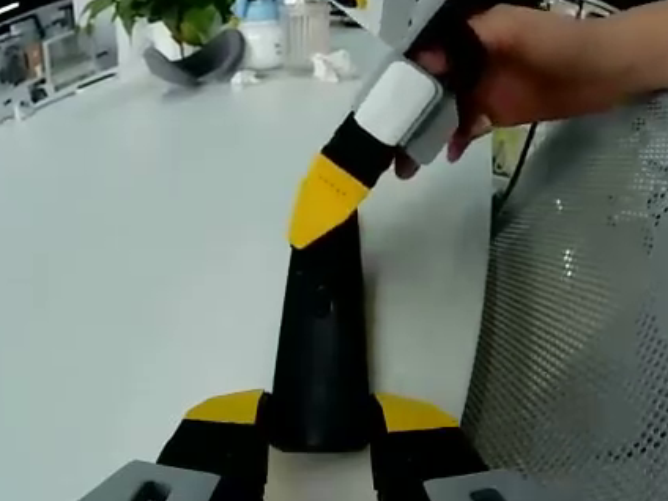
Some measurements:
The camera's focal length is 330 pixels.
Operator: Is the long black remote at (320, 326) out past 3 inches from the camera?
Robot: yes
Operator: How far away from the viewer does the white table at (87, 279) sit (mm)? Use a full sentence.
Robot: In this image, the depth of the white table at (87, 279) is roughly 168 millimetres.
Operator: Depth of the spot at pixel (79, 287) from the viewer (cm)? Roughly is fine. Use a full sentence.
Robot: The spot at pixel (79, 287) is at a depth of 16 centimetres.
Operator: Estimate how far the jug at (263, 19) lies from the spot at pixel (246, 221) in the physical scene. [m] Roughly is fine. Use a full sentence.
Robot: Measured point to point, the spot at pixel (246, 221) and the jug at (263, 19) are 0.45 metres apart.
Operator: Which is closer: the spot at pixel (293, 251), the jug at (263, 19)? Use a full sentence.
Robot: Of the spot at pixel (293, 251) and the jug at (263, 19), the lower depth value goes to the spot at pixel (293, 251).
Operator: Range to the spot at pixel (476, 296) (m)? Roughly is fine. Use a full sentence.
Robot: Along the camera's viewing axis, the spot at pixel (476, 296) is 0.17 metres out.
